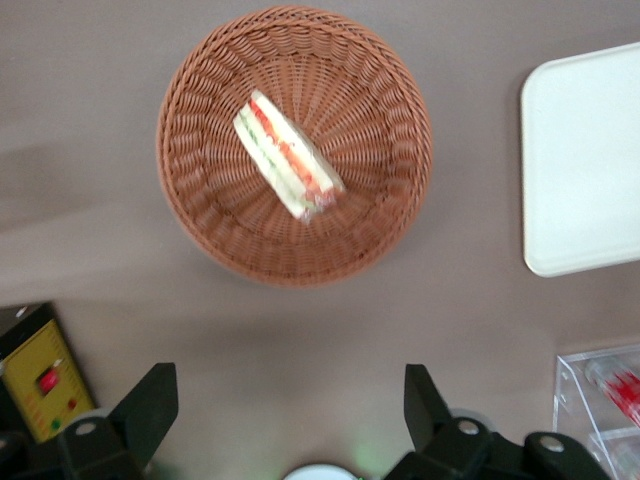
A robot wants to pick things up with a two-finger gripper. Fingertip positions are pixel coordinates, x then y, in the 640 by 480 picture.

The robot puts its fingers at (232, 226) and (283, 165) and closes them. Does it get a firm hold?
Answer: No

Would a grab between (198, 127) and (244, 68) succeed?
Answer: No

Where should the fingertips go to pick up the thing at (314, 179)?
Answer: [[268, 196], [318, 141]]

